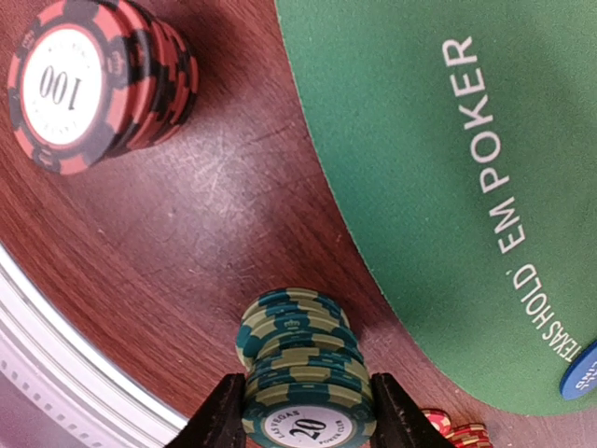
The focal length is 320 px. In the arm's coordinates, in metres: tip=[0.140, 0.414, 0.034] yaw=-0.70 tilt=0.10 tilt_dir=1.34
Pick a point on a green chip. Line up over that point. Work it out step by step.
Green chip: pixel (297, 414)
Going straight down, the gripper lands at: (308, 391)
Gap right in the picture ~ -0.002 m
Gap up in the picture ~ 0.009 m, ignoring height (the point only appears below the landing spot because of the viewpoint)
Picture right, in the arm's axes = (cos(yaw), sin(yaw)) = (cos(-0.70), sin(-0.70)) = (0.765, -0.644)
Picture up, in the arm's axes = (-sin(yaw), cos(yaw)) = (0.644, 0.765)
Move = gap right * picture right + gap up * picture up = -0.002 * (0.765, -0.644) + 0.009 * (0.644, 0.765) = (0.004, 0.008) m
New position = tip + move = (0.140, 0.414) + (0.004, 0.008) = (0.144, 0.422) m
Length of the move = sqrt(0.004**2 + 0.008**2) = 0.009 m
Lined up to begin with (within 0.02 m)? 0.009 < 0.02, so yes
